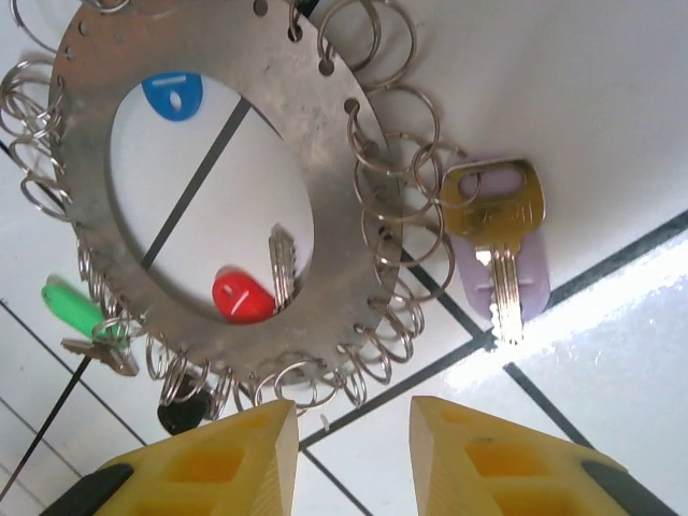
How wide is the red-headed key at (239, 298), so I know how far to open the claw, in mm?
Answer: Maybe 24 millimeters.
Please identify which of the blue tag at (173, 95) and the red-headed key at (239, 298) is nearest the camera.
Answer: The closer one is the blue tag.
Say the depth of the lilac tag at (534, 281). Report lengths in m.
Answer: About 0.113 meters.
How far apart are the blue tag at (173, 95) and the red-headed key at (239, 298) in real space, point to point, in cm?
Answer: I get 7.1 centimeters.
